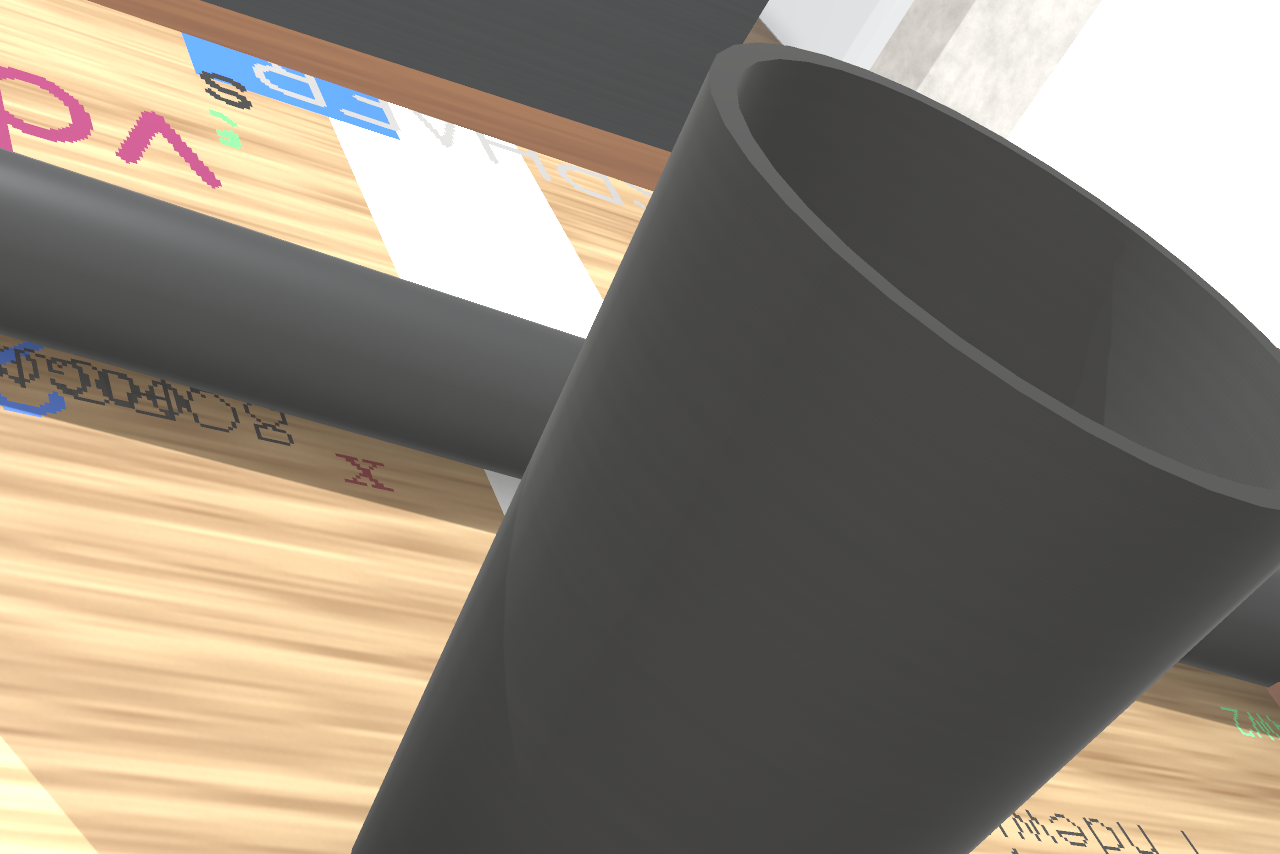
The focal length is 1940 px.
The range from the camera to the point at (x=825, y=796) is 18.1 cm.
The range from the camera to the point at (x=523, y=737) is 19.3 cm.
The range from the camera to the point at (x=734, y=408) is 16.9 cm.
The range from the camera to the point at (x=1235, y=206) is 197.3 cm.
